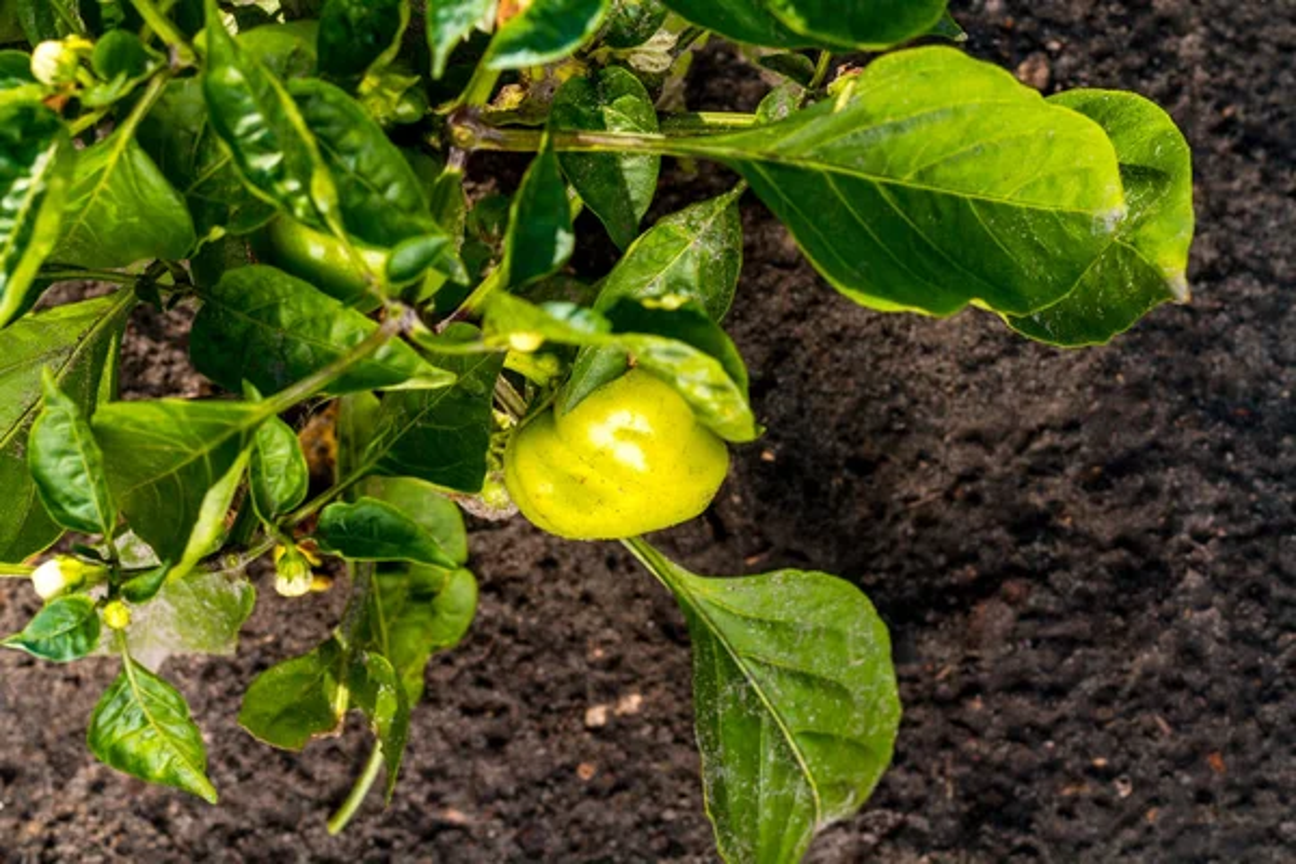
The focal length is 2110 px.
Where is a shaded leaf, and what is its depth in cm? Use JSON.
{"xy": [292, 338], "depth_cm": 58.5}
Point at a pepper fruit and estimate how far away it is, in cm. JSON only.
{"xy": [616, 463], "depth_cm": 65.1}
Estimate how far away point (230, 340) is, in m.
0.60
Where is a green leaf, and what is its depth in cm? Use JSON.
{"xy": [936, 186], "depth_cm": 58.1}
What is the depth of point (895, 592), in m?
0.83
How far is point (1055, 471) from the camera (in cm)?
82.8
